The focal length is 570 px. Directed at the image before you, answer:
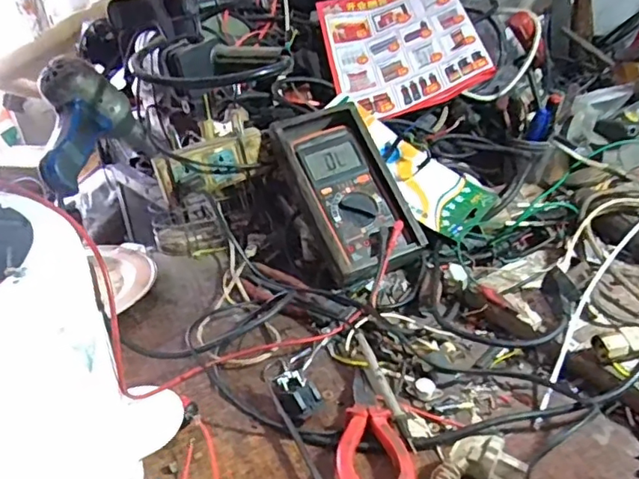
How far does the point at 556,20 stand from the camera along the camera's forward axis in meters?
0.85

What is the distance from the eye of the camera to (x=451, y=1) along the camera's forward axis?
86.0 centimetres

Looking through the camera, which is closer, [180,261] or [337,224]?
[337,224]

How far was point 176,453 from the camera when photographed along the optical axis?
44.9 cm

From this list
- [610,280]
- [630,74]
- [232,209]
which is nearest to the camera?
[610,280]

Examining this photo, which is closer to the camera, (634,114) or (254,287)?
(254,287)

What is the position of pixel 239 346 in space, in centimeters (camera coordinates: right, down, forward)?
(-8.0, 10.7, 56.8)

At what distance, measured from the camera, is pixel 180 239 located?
0.73 m

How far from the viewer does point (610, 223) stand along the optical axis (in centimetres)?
60.5

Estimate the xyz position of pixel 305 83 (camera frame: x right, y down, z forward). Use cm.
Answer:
(-2.0, -23.1, 84.3)

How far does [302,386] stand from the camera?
459 mm

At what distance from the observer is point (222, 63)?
2.155 feet

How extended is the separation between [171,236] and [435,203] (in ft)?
1.11

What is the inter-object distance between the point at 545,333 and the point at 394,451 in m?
0.19

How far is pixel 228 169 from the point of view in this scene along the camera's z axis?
2.214ft

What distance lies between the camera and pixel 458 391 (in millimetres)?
490

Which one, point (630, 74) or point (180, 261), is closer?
point (180, 261)

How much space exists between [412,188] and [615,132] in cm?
26.8

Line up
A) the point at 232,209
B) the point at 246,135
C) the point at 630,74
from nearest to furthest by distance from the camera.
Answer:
the point at 246,135 → the point at 232,209 → the point at 630,74

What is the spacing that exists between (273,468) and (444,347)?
0.19 meters

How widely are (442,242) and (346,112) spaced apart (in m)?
0.19

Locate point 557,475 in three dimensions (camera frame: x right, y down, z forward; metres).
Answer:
(0.173, 0.171, 0.414)

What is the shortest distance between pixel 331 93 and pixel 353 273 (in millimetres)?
333
